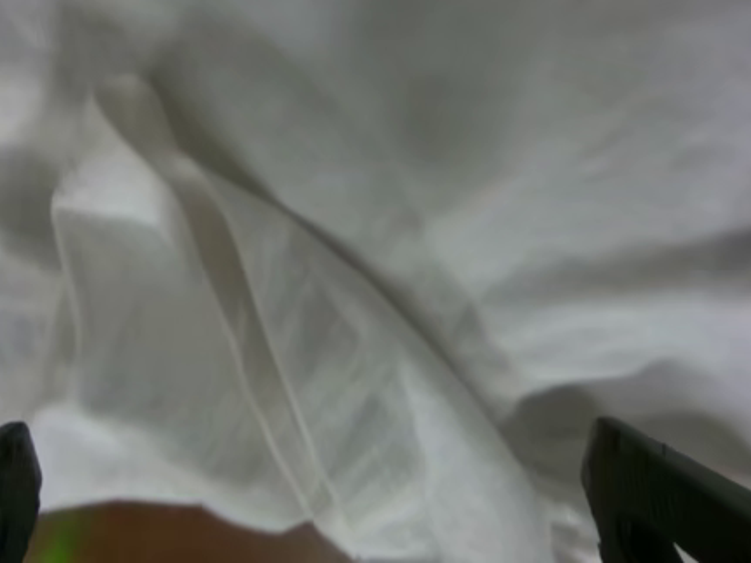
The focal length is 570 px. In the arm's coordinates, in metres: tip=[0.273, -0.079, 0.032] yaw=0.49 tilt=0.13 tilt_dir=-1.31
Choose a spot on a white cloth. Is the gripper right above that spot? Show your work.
White cloth: pixel (304, 211)
Spot straight below the gripper: (316, 321)
Offset right in the picture ≈ -0.003 m
Offset up in the picture ≈ 0.022 m
Picture right, in the arm's axes = (cos(yaw), sin(yaw)) = (cos(0.49), sin(0.49)) = (0.882, 0.471)
Picture up, in the arm's axes = (-sin(yaw), cos(yaw)) = (-0.471, 0.882)
Move = offset right × picture right + offset up × picture up = -0.003 × (0.882, 0.471) + 0.022 × (-0.471, 0.882) = (-0.013, 0.018) m
Goal = tip + move = (0.273, -0.079) + (-0.013, 0.018) = (0.260, -0.061) m
Distance to move = √((-0.013)² + 0.018²) = 0.022 m
Lined up (within 0.02 m)? 0.022 ≥ 0.02, so no
